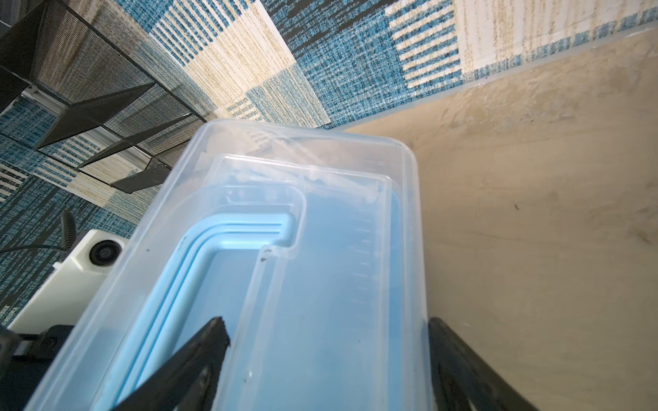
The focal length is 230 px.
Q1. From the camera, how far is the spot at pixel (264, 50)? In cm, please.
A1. 35.8 centimetres

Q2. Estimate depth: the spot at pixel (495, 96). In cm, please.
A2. 25.6 centimetres

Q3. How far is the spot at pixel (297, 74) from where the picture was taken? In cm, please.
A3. 37.5 centimetres

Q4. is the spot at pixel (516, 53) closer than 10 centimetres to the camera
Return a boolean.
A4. false

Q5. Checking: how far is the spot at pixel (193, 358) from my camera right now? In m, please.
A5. 0.073 metres

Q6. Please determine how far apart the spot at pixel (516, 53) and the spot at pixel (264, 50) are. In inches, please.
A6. 13.3 inches

